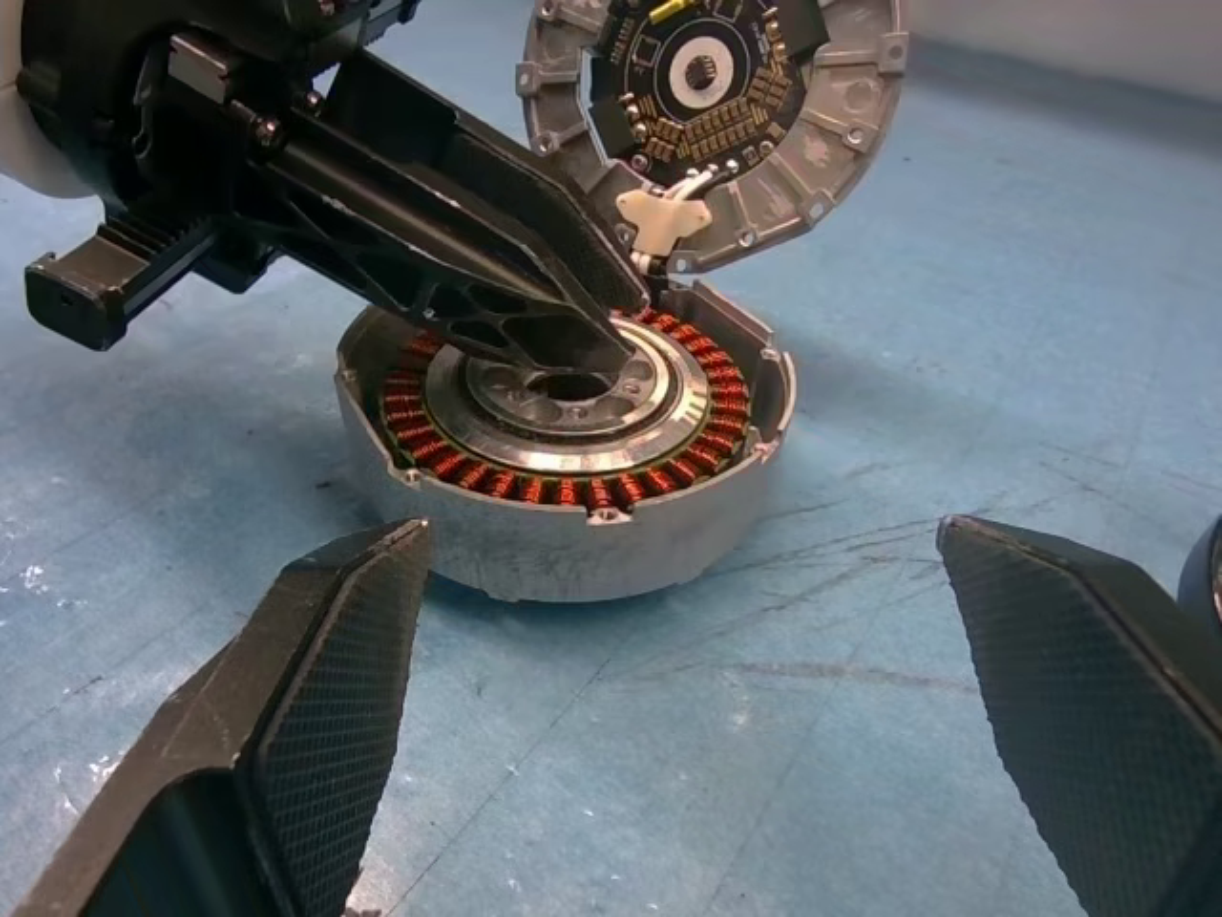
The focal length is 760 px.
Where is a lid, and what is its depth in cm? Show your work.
Location: (715, 123)
Edges: (529, 136), (883, 136)
Size in the image = 883 - 529 = 354 px
True size ~ 8.8 cm
Depth = focal length * true size / size in the image = 760 * 8.8 / 354 = 18.9 cm
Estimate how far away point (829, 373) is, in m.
0.228
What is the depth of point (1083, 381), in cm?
23.7
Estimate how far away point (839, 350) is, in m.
0.239
